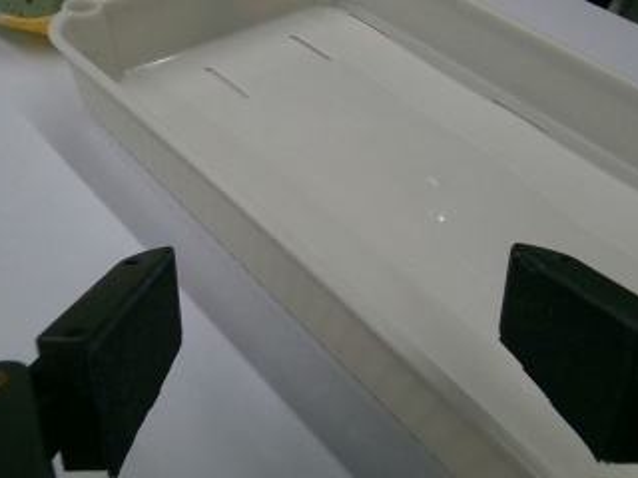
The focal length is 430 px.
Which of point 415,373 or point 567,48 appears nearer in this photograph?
point 415,373

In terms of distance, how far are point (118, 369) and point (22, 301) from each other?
10.6 cm

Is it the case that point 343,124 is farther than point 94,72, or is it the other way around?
point 343,124

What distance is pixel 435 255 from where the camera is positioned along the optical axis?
0.603 ft

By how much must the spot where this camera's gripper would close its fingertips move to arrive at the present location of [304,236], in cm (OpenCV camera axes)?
(-1.1, -0.8, 6.6)

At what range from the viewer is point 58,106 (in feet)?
0.669

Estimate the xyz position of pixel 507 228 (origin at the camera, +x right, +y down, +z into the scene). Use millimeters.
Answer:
(86, -5, 200)

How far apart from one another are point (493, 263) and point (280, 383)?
4.08 inches

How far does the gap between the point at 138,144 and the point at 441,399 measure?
0.477ft

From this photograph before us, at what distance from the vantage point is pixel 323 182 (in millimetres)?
199

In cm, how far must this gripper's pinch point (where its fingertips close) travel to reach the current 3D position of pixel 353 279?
5.9

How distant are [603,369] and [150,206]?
0.162m

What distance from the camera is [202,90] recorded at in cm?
22.3

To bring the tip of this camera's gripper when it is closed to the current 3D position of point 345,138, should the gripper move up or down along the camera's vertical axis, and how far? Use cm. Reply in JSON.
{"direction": "up", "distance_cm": 5.7}

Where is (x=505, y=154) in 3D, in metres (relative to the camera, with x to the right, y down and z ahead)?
(0.098, -0.045, 0.231)

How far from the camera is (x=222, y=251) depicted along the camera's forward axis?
0.559 ft

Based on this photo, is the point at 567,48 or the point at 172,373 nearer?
the point at 172,373

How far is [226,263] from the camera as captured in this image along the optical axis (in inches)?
6.61

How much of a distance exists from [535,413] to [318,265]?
0.310ft

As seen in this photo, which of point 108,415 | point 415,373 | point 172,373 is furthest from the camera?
point 172,373

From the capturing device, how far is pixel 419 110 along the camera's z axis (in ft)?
0.796

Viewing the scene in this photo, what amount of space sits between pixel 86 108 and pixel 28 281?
9.2 centimetres

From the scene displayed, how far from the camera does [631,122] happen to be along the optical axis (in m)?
0.227

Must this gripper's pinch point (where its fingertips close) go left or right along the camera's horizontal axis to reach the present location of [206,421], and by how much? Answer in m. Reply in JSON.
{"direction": "left", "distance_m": 0.040}

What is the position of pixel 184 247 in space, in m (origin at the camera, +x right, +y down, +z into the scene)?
(-0.053, 0.004, 0.169)

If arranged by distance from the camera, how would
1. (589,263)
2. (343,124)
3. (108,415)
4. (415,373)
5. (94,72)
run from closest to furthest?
(108,415) < (415,373) < (94,72) < (589,263) < (343,124)

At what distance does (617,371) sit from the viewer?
6.9cm
